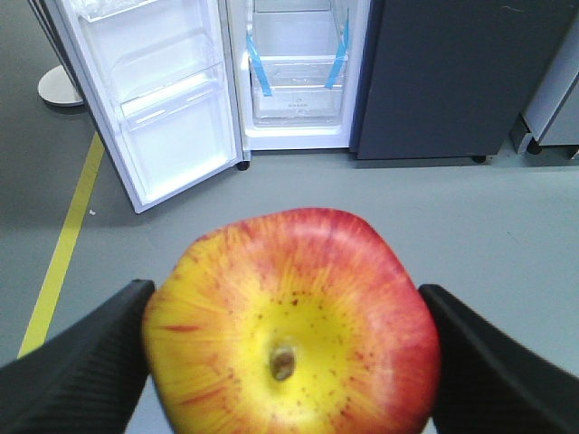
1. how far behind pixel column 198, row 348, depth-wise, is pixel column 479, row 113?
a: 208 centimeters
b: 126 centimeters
b: 126 centimeters
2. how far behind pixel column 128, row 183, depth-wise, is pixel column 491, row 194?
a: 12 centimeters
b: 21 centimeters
b: 21 centimeters
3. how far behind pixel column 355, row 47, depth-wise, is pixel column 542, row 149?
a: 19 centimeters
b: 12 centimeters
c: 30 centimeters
c: 30 centimeters
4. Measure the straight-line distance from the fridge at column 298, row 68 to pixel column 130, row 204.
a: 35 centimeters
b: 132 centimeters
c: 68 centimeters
c: 68 centimeters
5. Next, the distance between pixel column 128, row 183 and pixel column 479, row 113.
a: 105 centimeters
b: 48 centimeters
a: 105 centimeters
